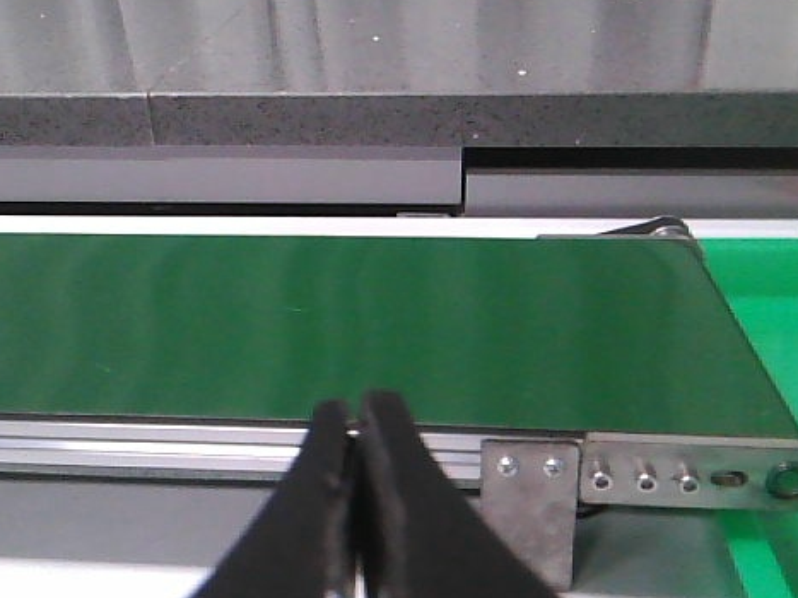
How much more must the gripper move forward for its fingers to be level with the metal bracket at x=528, y=477, in cm? Leave out the unit. Answer: 14.8
sideways offset the metal bracket at x=528, y=477 vs gripper
(Unit: cm) Answer: 5.8 right
